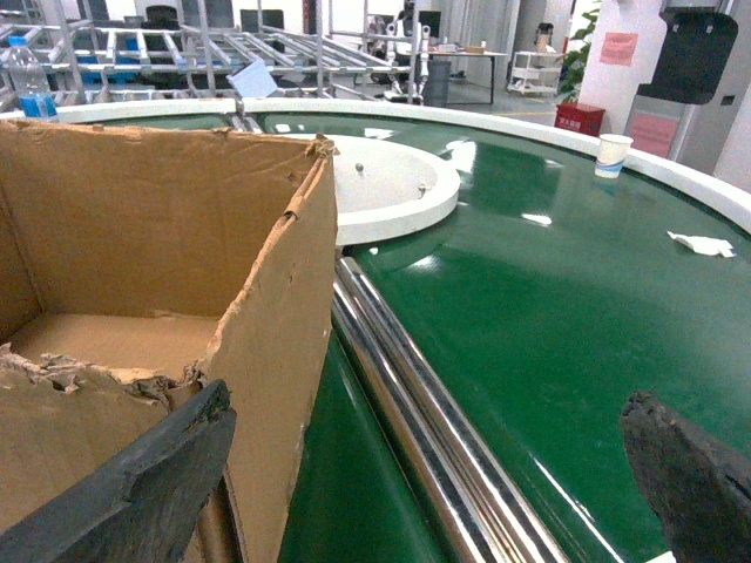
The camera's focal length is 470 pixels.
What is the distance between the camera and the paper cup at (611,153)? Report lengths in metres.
I'd estimate 1.058 meters.

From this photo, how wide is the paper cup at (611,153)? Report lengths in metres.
About 0.062 meters across.

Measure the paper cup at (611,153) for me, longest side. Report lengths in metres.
That's around 0.099 meters.

